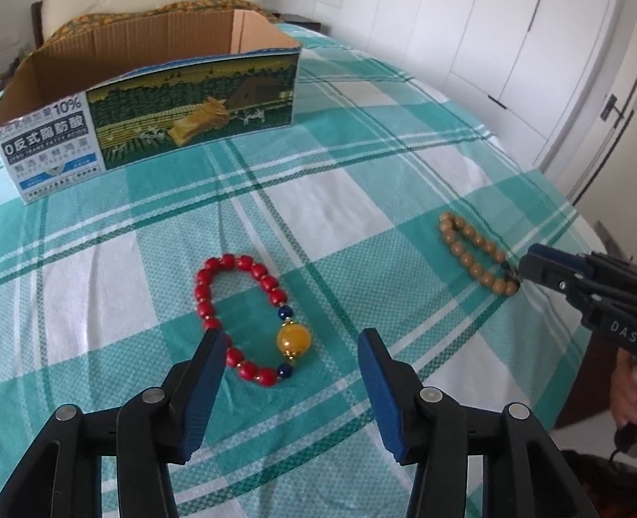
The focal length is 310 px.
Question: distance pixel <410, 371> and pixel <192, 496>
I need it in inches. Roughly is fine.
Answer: 4

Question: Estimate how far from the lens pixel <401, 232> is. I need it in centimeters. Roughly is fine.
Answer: 23

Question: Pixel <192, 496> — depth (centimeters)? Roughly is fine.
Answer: 10

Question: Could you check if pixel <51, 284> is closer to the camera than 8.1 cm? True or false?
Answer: false

